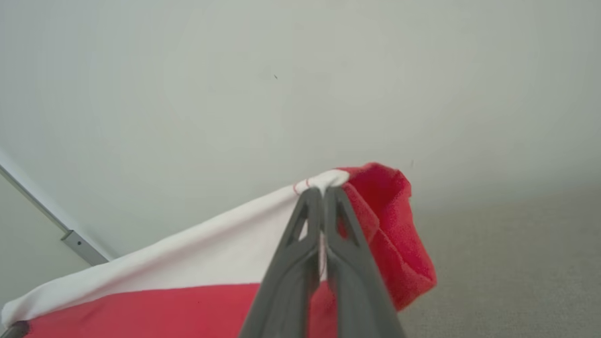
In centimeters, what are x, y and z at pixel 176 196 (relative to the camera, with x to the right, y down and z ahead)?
(-31.9, 7.2, 88.4)

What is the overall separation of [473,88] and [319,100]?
0.842 feet

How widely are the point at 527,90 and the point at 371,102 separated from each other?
241mm

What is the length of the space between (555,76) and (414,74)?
0.20 metres

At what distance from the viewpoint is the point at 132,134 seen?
81.6cm

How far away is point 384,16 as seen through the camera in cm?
46.8

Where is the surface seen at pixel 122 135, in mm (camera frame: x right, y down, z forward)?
(-427, -80, 825)

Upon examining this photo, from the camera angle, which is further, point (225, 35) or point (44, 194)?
point (44, 194)

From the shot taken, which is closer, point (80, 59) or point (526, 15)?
point (526, 15)

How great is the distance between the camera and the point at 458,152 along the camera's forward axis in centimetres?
55.5

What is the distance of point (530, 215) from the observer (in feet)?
1.33

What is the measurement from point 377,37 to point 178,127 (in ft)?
1.58

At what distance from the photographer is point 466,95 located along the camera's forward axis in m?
0.49

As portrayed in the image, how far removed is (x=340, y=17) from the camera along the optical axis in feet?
1.61

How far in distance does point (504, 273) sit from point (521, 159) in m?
0.26

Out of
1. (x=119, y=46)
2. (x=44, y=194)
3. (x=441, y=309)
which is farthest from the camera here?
(x=44, y=194)

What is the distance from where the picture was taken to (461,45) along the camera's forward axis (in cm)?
45.3

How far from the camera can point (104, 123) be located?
2.690ft

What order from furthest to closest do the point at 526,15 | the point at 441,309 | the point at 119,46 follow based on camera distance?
the point at 119,46, the point at 526,15, the point at 441,309

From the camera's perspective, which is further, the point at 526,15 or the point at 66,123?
the point at 66,123

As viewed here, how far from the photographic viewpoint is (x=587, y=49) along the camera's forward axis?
39.8 cm

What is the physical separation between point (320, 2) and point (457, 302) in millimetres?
451

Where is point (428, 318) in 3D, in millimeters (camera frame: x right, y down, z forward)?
(142, 167, 353)
